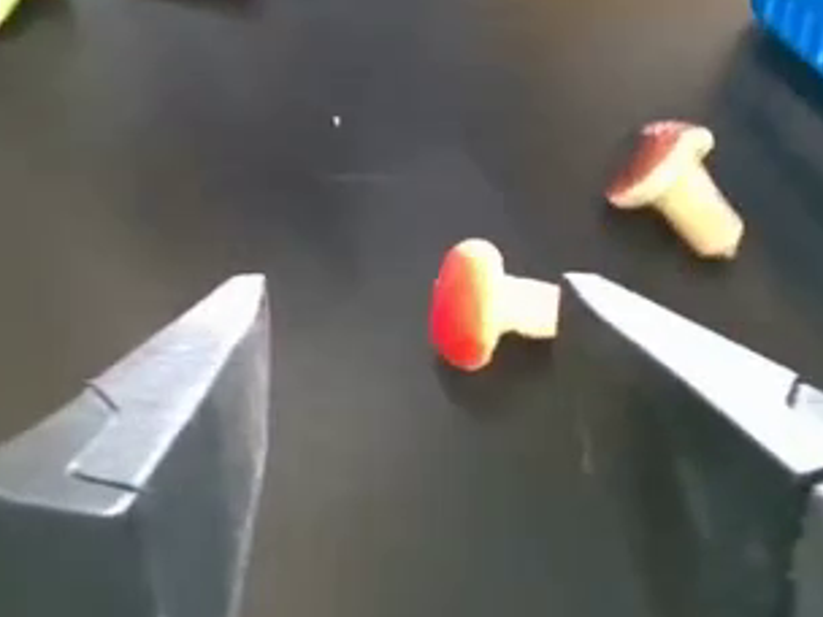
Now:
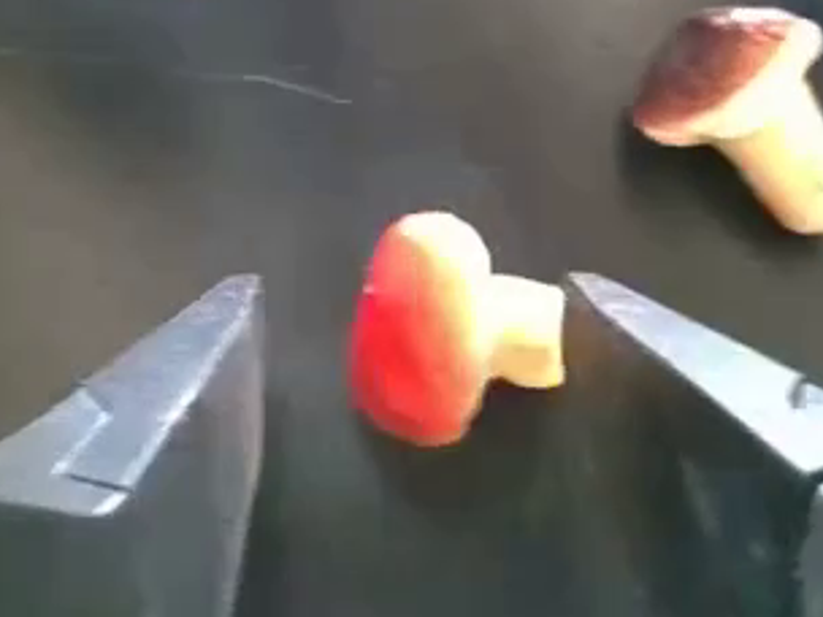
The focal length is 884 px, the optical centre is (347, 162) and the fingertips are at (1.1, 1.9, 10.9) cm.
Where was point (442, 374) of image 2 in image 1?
[476, 319]
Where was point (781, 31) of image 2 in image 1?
[678, 132]
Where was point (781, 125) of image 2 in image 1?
[681, 189]
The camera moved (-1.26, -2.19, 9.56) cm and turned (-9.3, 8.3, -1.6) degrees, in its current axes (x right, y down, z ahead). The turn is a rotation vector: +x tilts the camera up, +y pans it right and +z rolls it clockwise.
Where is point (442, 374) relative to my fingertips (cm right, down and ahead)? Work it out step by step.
Match in image 1: (476, 319)
Lens distortion: small
Corrected for the turn = (476, 319) rotated by (9.3, -8.3, 1.6) degrees = (343, 174)
Disparity in y = 174 − 374 = -200 px
Pixels from centre = 174 − 162 = 12 px
Depth = (focal length × move down − pixels from centre × move ahead) ÷ disparity = (884 × (-2.19) − 12 × 9.56) ÷ (-200) = (-1935.96 − 114.72) ÷ (-200) = -2050.68 ÷ (-200) = 10.3 cm
Right of the camera = (x − centre x) × depth ÷ focal length = (442 − 347) × 10.3 ÷ 884 = 1.1 cm
Down from the camera = (y − centre y) × depth ÷ focal length = (374 − 162) × 10.3 ÷ 884 = 2.5 cm
From the fingertips = (right, down, depth) − fingertips = (1.1, 2.5, 10.3) − (1.1, 1.9, 10.9) = (0.0, 0.6, -0.6) cm
Between the fingers? yes
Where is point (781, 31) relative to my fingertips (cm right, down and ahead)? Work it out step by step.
Match in image 1: (678, 132)
Lens distortion: small
Corrected for the turn = (678, 132) rotated by (9.3, -8.3, 1.6) degrees = (545, -2)
Disparity in x = 545 − 781 = -236 px
Pixels from centre = 545 − 347 = 198 px
Depth = (focal length × move right − pixels from centre × move ahead) ÷ disparity = (884 × (-1.26) − 198 × 9.56) ÷ (-236) = (-1113.84 − 1892.88) ÷ (-236) = -3006.72 ÷ (-236) = 12.7 cm
Right of the camera = (x − centre x) × depth ÷ focal length = (781 − 347) × 12.7 ÷ 884 = 6.2 cm
Down from the camera = (y − centre y) × depth ÷ focal length = (31 − 162) × 12.7 ÷ 884 = -1.9 cm
From the fingertips = (right, down, depth) − fingertips = (6.2, -1.9, 12.7) − (1.1, 1.9, 10.9) = (5.1, -3.8, 1.8) cm
Between the fingers? no
